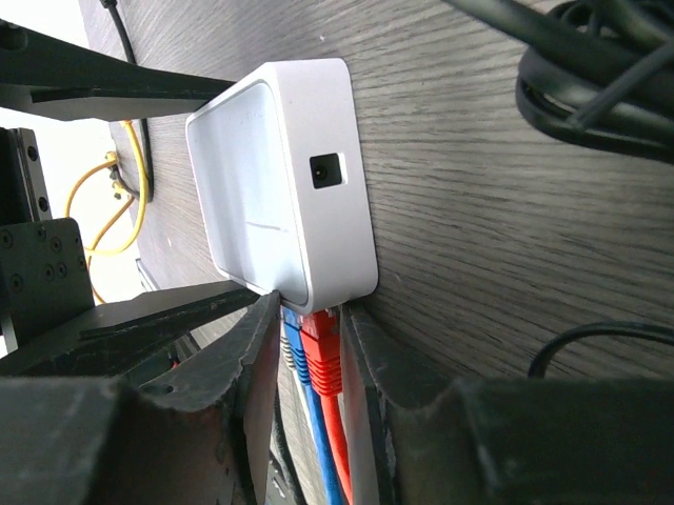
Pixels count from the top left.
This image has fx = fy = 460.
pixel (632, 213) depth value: 2.8 inches
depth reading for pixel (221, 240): 7.4 inches
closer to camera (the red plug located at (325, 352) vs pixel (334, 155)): Pixel (334, 155)
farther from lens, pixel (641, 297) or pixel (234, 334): Pixel (234, 334)
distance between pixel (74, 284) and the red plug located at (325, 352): 4.1 inches
